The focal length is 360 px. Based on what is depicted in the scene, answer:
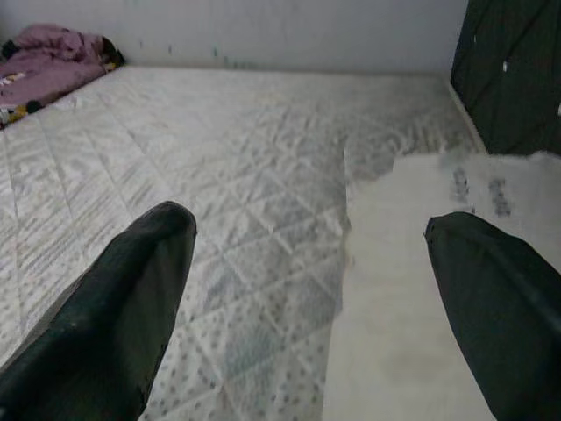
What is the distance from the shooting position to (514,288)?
0.220ft

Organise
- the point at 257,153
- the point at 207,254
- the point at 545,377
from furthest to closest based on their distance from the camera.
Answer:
the point at 257,153
the point at 207,254
the point at 545,377

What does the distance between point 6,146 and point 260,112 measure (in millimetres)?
681

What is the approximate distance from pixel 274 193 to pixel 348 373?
1.423 ft

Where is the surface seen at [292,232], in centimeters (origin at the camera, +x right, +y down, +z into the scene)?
(1.9, 4.3, 62.7)

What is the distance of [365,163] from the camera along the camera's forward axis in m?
0.80

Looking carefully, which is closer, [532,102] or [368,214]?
[368,214]

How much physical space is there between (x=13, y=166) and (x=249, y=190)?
59.2 cm

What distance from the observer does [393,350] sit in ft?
1.04

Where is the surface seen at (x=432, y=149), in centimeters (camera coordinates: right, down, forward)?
(35.7, -14.1, 83.6)

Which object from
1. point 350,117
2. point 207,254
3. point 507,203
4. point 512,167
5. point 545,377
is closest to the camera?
point 545,377

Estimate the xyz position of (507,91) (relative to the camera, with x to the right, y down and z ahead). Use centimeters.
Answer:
(47.5, -24.7, 74.0)

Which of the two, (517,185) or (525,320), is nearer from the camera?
(525,320)

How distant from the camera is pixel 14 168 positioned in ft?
2.73

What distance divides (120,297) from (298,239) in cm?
55.6

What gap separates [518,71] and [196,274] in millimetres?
726

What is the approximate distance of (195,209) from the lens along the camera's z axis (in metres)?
0.68

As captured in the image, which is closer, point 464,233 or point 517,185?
point 464,233

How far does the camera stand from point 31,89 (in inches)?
45.53

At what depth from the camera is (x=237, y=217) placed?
2.173 ft

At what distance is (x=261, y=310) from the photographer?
1.650ft

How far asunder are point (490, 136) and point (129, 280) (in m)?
0.91

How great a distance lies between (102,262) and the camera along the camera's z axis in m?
0.07
